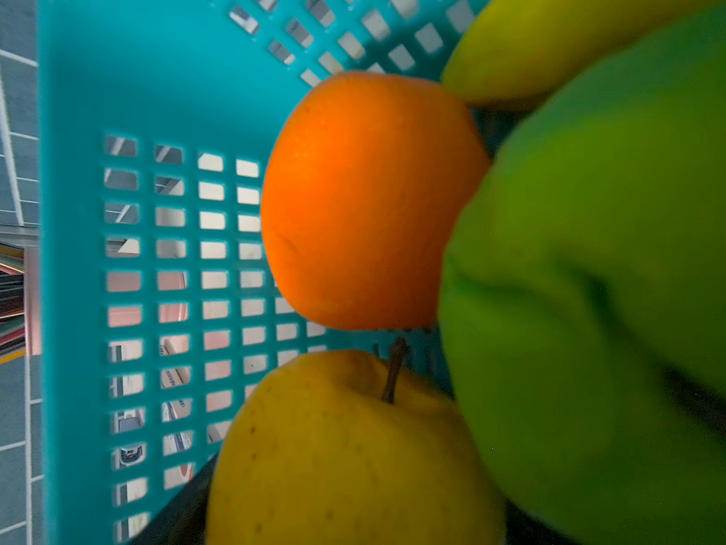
distance pixel 264,106 and pixel 87,515
Measure in m.
0.142

For this image, determine the depth of pixel 213,250. Measure in m.
0.120

In this image, which is closer: pixel 87,515 or pixel 245,506?
pixel 245,506

camera to pixel 264,106 distance pls
Measure in m.
0.121

